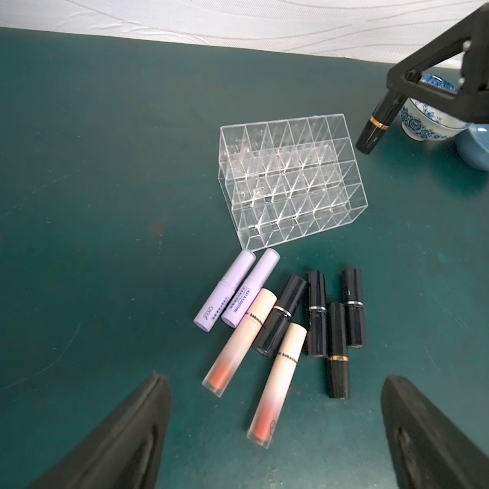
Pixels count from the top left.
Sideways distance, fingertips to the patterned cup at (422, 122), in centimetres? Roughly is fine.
right 21
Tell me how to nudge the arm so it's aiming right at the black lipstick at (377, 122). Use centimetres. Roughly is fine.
right 9; up 6
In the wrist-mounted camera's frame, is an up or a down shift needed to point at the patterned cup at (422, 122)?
up
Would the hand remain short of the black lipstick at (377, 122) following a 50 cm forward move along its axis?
nope
